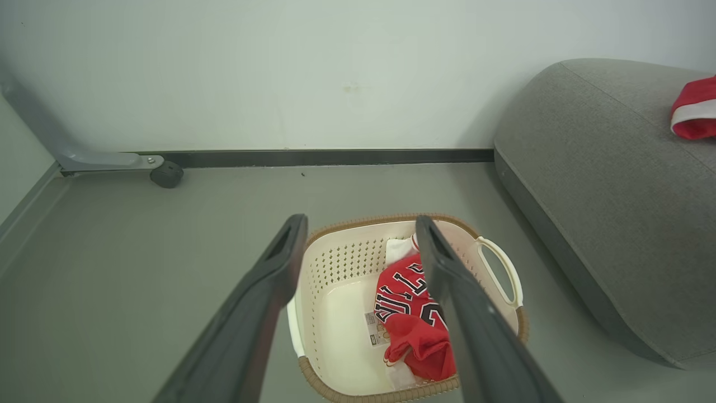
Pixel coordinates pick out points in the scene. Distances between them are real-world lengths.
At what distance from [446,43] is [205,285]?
65.7cm

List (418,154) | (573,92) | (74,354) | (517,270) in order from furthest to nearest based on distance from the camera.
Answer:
(418,154) > (517,270) > (573,92) > (74,354)

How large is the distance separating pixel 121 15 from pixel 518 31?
0.731 m

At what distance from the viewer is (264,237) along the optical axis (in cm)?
55.9

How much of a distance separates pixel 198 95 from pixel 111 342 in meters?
0.474

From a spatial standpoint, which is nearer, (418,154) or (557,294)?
(557,294)

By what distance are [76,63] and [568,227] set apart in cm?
95.5

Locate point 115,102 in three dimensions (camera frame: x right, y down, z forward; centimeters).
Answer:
(-50.1, -23.3, 52.7)

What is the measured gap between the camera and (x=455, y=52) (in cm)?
54.7

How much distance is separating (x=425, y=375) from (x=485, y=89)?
23.83 inches

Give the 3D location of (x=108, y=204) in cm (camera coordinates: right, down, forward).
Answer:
(-55.8, -2.5, 57.5)

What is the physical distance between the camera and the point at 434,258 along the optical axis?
103 millimetres

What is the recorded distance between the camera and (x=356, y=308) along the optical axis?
0.475 meters

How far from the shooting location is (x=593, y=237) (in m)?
0.437

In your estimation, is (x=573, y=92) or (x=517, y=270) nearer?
(x=573, y=92)

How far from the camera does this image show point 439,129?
2.260ft

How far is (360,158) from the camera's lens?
0.723 meters

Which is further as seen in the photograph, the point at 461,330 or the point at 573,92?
the point at 573,92

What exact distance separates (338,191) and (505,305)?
42.9cm

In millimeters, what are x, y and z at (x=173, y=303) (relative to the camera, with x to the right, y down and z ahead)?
(-321, 153, 457)

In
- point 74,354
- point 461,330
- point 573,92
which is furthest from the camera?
point 573,92

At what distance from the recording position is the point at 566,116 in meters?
0.478

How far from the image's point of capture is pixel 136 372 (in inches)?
15.21
